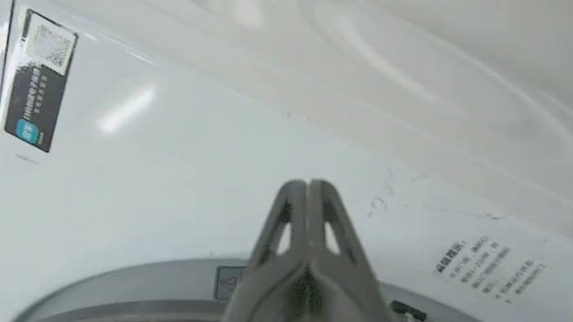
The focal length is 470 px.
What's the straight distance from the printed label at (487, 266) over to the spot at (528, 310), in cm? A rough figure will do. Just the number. 4
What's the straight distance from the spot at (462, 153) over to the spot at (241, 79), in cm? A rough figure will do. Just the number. 13
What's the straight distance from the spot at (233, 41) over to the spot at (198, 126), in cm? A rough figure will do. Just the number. 7
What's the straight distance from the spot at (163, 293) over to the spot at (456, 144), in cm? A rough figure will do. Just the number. 18
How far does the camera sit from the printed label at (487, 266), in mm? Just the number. 226
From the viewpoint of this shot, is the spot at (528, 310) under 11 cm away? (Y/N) N
